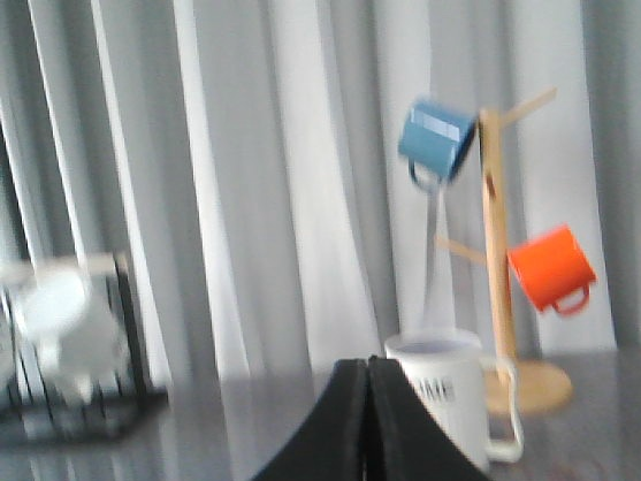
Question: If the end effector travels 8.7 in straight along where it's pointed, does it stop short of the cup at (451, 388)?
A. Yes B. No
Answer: A

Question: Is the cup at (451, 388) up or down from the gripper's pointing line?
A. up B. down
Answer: B

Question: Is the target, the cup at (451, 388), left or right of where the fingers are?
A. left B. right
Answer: B

